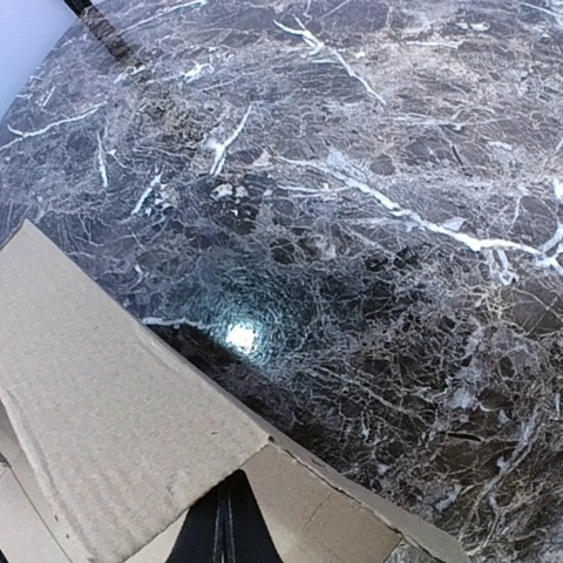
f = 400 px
How far from the tips of my gripper is the box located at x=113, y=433? Round it.
3 cm

